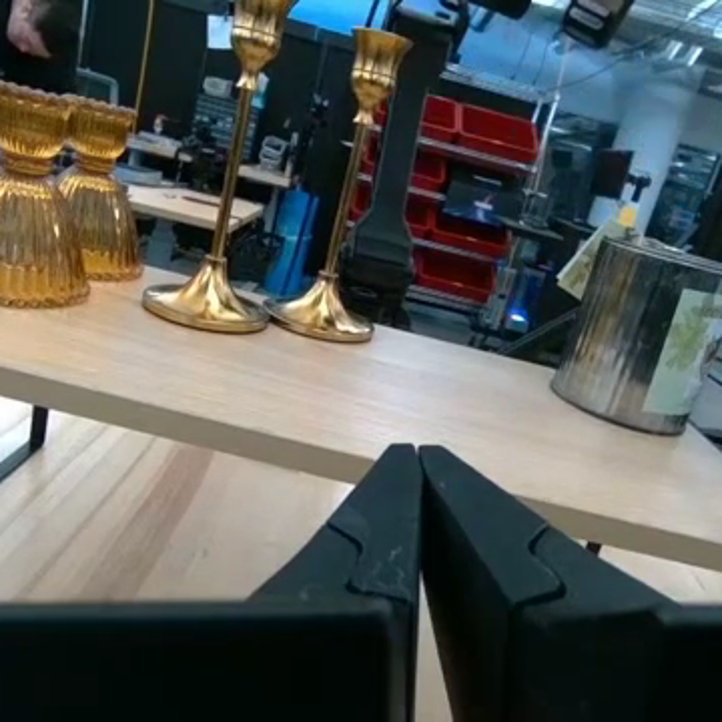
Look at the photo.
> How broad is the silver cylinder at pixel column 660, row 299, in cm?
7 cm.
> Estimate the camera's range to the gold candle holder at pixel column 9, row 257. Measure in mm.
288 mm.
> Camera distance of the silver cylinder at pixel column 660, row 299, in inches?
13 in.
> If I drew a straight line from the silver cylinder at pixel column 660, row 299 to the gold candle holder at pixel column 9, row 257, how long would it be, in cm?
31 cm.
